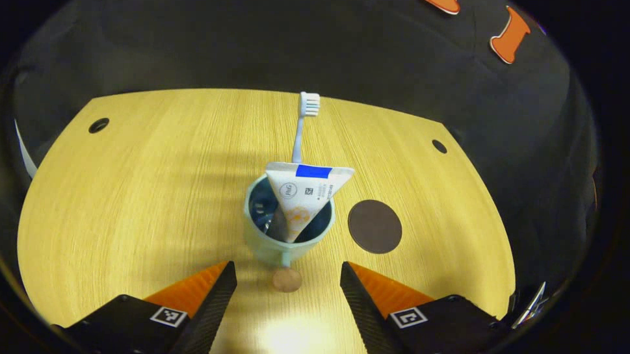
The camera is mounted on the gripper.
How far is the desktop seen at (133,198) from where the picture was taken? 9.1 in, roughly.
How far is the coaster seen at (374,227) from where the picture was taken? 12.3 in, roughly.
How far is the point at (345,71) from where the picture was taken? 17.5 in, roughly.
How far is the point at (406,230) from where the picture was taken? 12.9 in, roughly.
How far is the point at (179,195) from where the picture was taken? 10.4 in, roughly.
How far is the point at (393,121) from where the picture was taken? 22.1 in, roughly.
